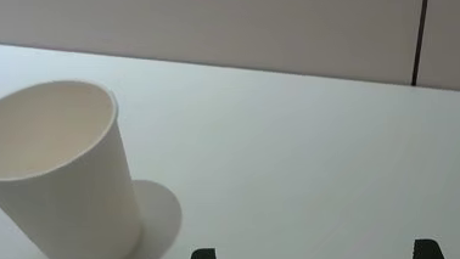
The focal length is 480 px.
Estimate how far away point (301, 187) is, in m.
0.383
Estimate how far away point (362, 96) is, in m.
0.461
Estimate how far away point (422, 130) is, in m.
0.422
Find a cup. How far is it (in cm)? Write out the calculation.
Location: (41, 148)
Opposite edges: (2, 98), (139, 235)
Span in pixels = sqrt((139 - 2)**2 + (235 - 98)**2) = 194 px
Actual span ~ 12.5 cm
Distance = focal length * actual span / span in pixels = 480 * 12.5 / 194 = 30.9 cm
